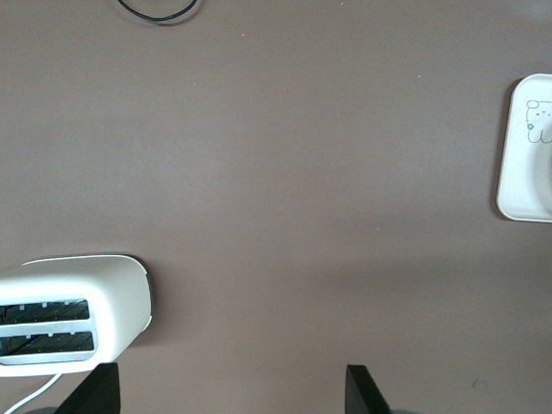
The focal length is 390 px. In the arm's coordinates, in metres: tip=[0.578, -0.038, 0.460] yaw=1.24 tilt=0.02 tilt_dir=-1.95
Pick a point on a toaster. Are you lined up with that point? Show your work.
Toaster: pixel (50, 313)
Spot straight below the gripper: (256, 256)
Gap right in the image ≈ -0.274 m
Gap up in the image ≈ -0.055 m
Image right, in the arm's axes = (cos(yaw), sin(yaw)) = (cos(1.24), sin(1.24)) = (0.325, 0.946)
Image up, in the arm's axes = (-sin(yaw), cos(yaw)) = (-0.946, 0.325)
Move = gap right · image right + gap up · image up = -0.274 · (0.325, 0.946) + (-0.055) · (-0.946, 0.325) = (-0.037, -0.277) m
Target = tip + move = (0.578, -0.038) + (-0.037, -0.277) = (0.541, -0.315) m
Distance to move = √((-0.037)² + (-0.277)²) = 0.279 m
Lined up (within 0.02 m)? 0.279 ≥ 0.02, so no
